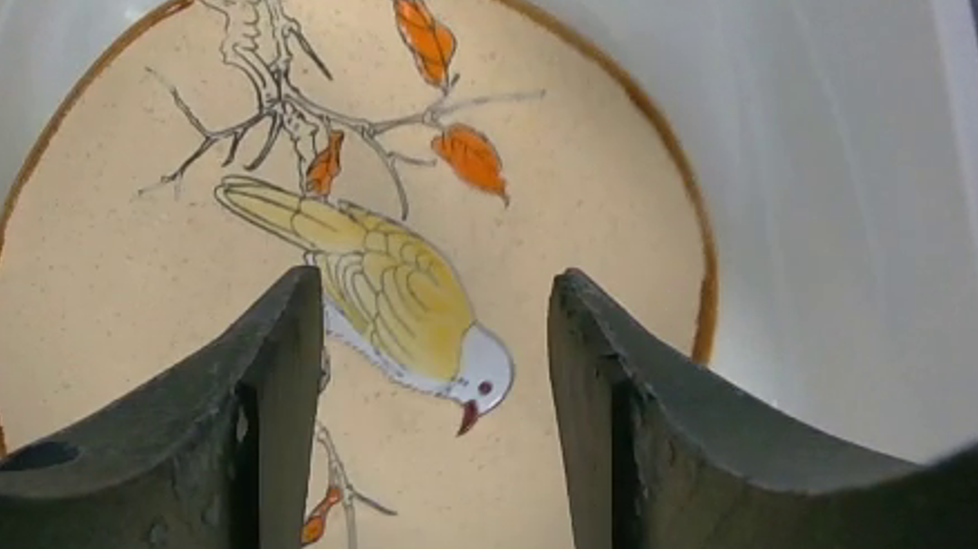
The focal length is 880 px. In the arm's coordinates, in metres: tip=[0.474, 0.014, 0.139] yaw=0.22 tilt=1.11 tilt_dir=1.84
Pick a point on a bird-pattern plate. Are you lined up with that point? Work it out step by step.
Bird-pattern plate: pixel (365, 117)
Where the gripper would land if it went straight down: (468, 331)
Error right in the image: about -0.031 m
Error up in the image: about 0.064 m
Image right, in the arm's axes = (cos(yaw), sin(yaw)) = (cos(0.22), sin(0.22)) = (0.976, 0.218)
Image up, in the arm's axes = (-sin(yaw), cos(yaw)) = (-0.218, 0.976)
Move = error right * image right + error up * image up = -0.031 * (0.976, 0.218) + 0.064 * (-0.218, 0.976) = (-0.044, 0.056) m
Target = tip + move = (0.474, 0.014) + (-0.044, 0.056) = (0.430, 0.070) m
Length of the move = sqrt((-0.044)^2 + 0.056^2) = 0.071 m
Lined up (within 0.02 m)? 0.071 >= 0.02, so no
